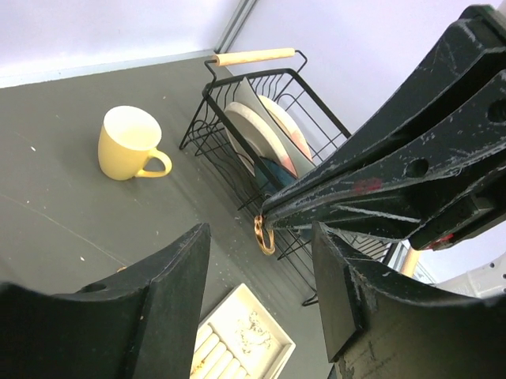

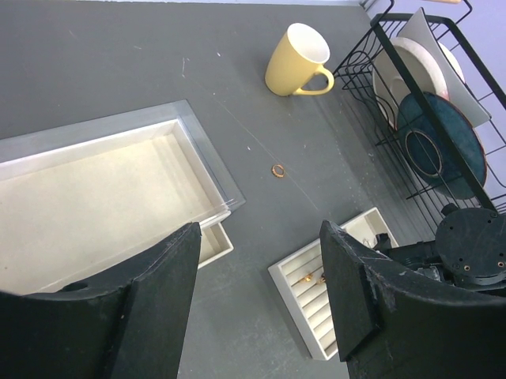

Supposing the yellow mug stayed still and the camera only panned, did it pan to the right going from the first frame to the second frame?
no

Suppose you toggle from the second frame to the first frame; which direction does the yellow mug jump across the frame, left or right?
left

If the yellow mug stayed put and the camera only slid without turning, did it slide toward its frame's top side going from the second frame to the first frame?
yes

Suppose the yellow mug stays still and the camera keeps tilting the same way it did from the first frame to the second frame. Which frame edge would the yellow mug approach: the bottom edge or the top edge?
the top edge

